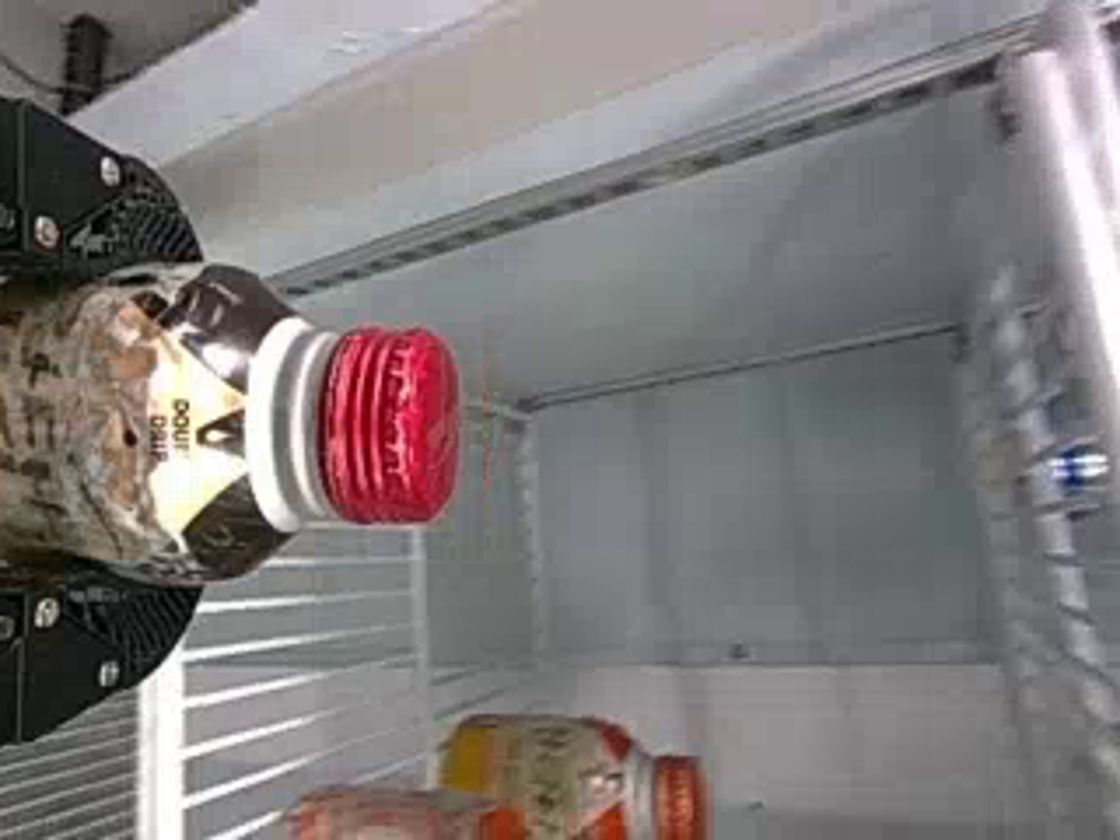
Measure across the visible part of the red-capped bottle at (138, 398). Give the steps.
Physical size ≈ 5.7 cm
Edge pixels: (138, 267), (138, 579)
Apparent size = 579 - 267 = 312 px
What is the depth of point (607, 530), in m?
0.549
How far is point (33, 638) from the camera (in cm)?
12.1
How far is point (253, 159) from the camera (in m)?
0.231
